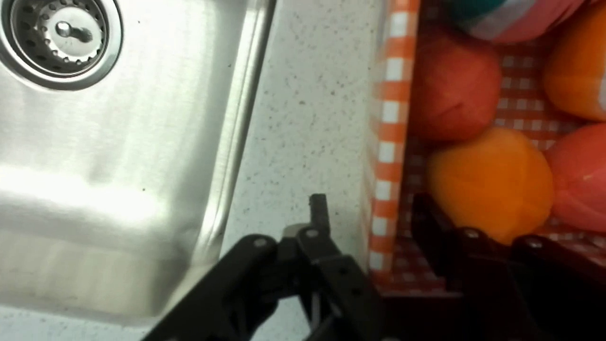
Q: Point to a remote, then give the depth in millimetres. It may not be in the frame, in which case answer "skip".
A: skip
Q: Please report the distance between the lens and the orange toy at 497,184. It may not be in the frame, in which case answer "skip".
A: Estimated at 160 mm.
